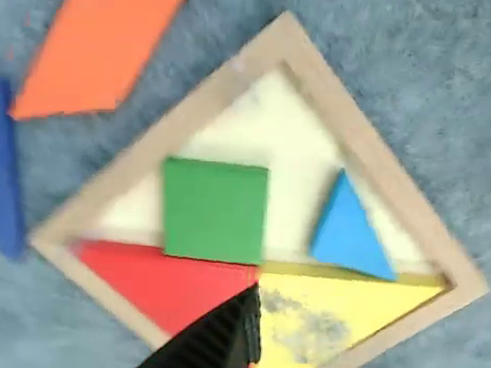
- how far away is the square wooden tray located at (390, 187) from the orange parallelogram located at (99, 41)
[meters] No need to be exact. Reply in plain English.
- The 3D distance between the orange parallelogram and the square wooden tray comes to 0.10 metres.
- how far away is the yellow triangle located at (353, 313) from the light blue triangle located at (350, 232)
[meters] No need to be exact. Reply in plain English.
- The 3D distance between the light blue triangle located at (350, 232) and the yellow triangle located at (353, 313) comes to 0.04 metres.
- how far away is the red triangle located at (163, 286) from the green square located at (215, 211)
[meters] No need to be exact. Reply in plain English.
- The 3D distance between the green square and the red triangle located at (163, 286) comes to 0.04 metres.
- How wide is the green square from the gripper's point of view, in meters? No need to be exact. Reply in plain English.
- To fit around the green square, the fingers should spread 0.04 metres.
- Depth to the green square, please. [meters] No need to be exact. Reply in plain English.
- The camera is separated from the green square by 0.16 metres.
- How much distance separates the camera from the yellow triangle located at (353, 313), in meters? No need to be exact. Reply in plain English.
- The depth at the yellow triangle located at (353, 313) is 0.18 metres.
